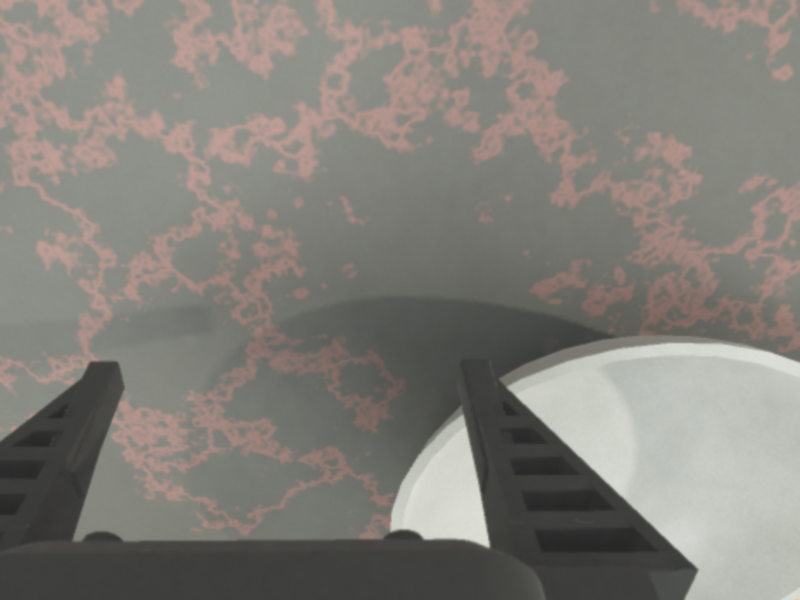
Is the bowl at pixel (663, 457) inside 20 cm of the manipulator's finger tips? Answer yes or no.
yes
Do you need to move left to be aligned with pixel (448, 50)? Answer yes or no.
no
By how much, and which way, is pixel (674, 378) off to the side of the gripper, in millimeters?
right by 94 mm
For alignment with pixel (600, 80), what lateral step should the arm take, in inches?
right by 2.4 in
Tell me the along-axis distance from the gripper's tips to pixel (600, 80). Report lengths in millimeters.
32 mm
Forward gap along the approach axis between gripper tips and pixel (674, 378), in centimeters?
2.5 cm
